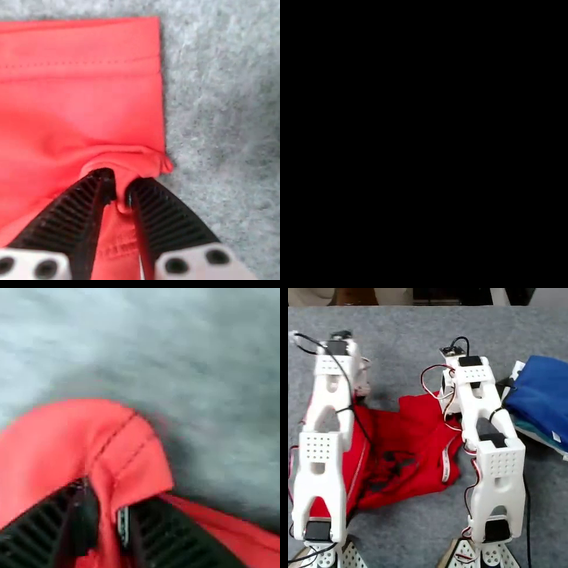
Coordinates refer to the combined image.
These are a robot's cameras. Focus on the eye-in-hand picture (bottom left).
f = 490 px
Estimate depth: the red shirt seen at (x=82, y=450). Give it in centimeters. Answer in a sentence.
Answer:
The red shirt seen at (x=82, y=450) sits about 12.7 centimetres away.
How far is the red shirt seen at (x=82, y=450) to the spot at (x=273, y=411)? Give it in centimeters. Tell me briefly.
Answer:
Somewhere around 5.2 centimetres.
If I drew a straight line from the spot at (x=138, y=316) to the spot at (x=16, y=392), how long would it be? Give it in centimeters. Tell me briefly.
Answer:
About 3.7 centimetres apart.
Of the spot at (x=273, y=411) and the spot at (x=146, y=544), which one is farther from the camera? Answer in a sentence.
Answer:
That's the spot at (x=273, y=411).
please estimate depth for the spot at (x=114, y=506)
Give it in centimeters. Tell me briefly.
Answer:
12.2 centimetres, roughly.
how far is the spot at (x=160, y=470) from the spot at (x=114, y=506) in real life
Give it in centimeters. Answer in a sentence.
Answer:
The distance is about 1.4 centimetres.
